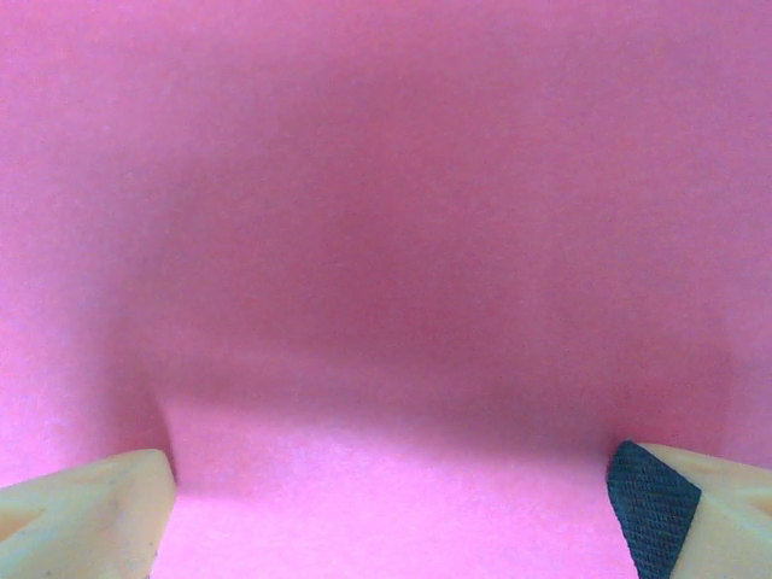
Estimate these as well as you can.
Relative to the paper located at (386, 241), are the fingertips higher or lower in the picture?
lower
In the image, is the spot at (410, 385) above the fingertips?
yes
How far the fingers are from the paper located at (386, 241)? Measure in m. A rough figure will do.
0.05
